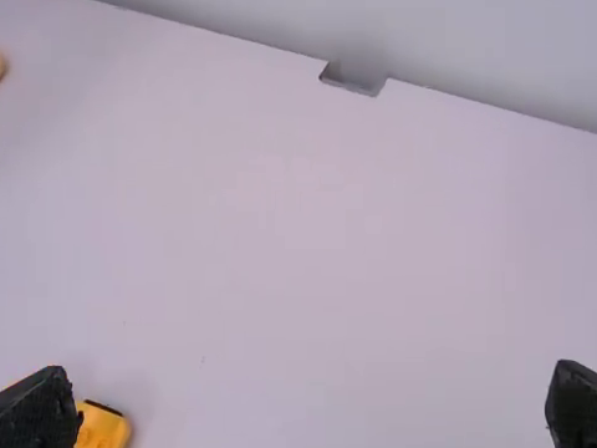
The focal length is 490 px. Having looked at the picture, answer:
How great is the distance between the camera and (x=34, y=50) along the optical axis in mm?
561

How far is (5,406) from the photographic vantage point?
77mm

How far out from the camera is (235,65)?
51.6 centimetres

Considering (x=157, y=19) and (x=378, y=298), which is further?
(x=157, y=19)

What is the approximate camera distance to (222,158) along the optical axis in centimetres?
44.9

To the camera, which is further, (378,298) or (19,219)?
(19,219)

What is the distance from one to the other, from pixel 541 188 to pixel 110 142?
0.40 m

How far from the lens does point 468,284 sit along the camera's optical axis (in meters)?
0.36

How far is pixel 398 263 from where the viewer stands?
1.239ft

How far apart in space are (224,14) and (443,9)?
253 millimetres

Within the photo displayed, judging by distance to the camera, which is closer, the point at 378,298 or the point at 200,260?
the point at 378,298

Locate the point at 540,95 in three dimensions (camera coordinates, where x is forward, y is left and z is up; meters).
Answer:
(0.453, -0.229, 0.122)

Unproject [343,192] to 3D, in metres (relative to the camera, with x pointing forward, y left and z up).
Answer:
(0.417, -0.039, 0.027)

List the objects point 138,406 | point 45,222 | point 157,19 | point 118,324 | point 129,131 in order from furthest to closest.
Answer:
point 157,19
point 129,131
point 45,222
point 118,324
point 138,406

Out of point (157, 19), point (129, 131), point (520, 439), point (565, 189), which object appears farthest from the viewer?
point (157, 19)

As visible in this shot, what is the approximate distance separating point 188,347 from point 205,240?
0.09m

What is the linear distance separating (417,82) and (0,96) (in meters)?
0.45

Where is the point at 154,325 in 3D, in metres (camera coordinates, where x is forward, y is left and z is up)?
(0.370, 0.108, -0.076)

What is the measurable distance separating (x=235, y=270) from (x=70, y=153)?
0.707ft

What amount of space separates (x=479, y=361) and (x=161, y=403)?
0.22 meters

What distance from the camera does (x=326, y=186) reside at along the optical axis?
1.386ft

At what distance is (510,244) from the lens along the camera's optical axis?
37.7 centimetres

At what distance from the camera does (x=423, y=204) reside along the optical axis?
0.40 meters
